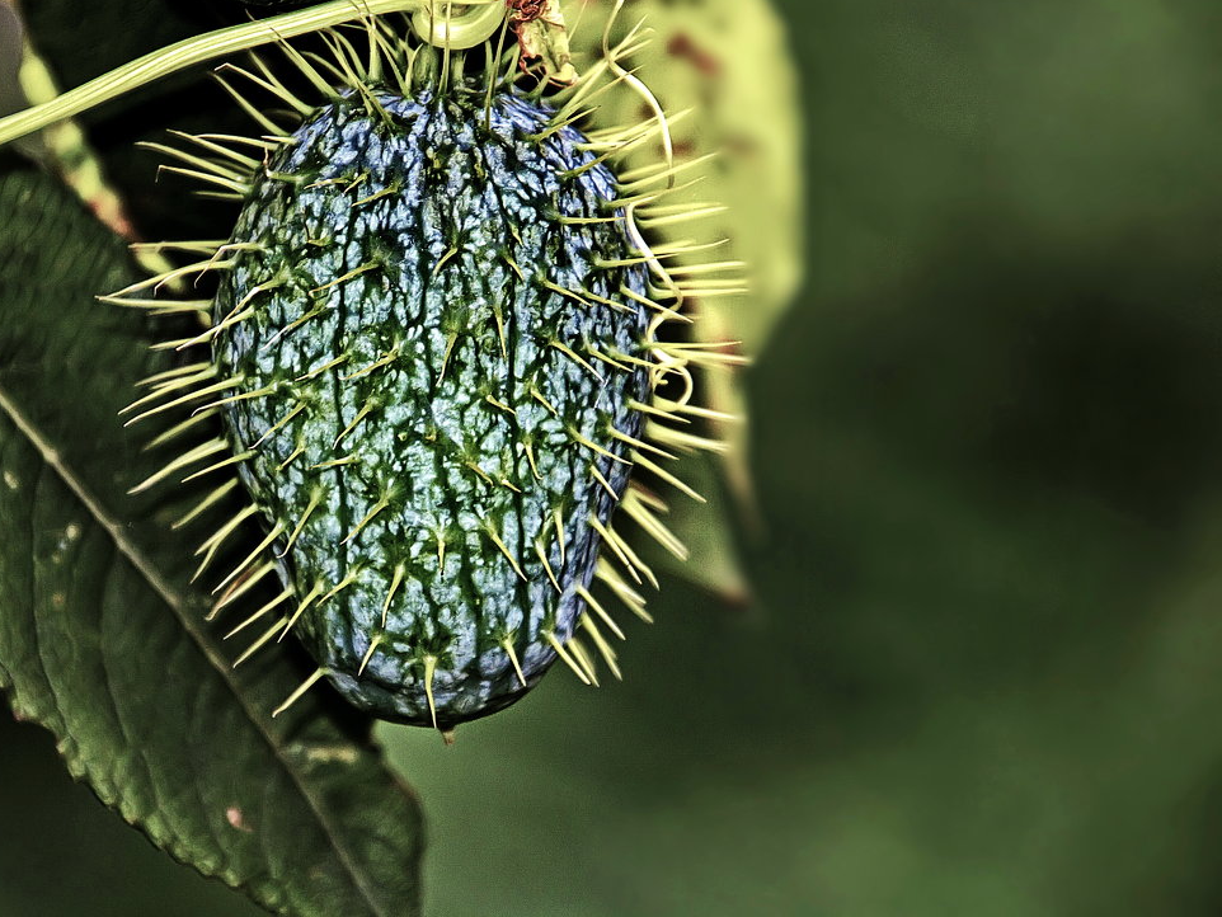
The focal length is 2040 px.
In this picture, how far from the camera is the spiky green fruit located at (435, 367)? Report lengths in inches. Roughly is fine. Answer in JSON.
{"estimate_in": 6}

